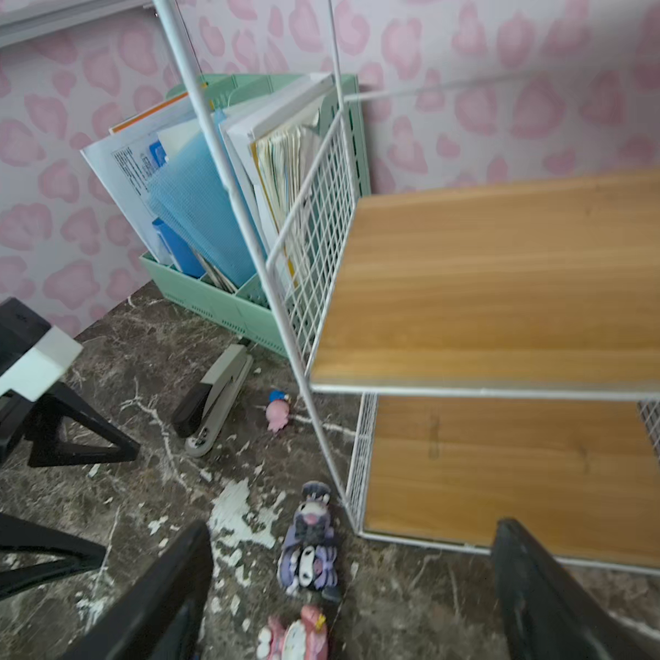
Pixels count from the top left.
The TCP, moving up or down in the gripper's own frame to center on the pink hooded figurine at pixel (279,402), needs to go 0.201 m down.
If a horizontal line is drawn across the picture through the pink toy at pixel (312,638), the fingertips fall above it.
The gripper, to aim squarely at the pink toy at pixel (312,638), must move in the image down.
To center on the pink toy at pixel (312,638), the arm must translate left.
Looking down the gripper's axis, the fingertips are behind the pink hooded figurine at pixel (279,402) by 0.325 m.
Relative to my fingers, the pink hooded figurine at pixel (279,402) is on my left.
